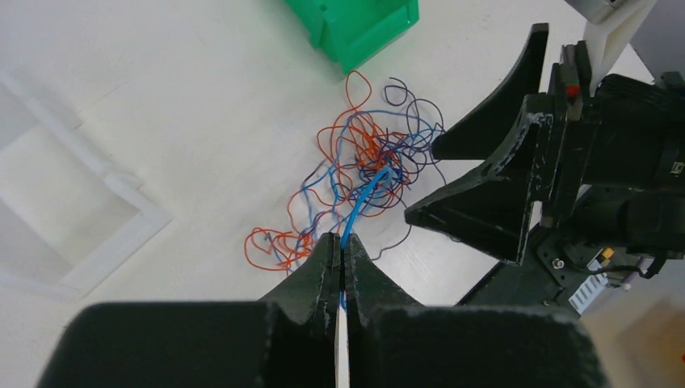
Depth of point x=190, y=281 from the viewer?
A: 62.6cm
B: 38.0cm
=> B
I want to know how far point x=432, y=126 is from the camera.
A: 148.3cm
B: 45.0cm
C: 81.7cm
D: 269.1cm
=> B
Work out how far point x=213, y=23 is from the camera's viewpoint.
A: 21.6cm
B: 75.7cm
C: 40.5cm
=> C
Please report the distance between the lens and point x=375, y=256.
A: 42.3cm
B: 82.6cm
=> A
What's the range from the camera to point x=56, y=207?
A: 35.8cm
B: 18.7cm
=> A
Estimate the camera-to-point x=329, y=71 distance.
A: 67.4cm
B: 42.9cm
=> B
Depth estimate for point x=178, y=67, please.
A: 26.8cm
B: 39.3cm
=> B
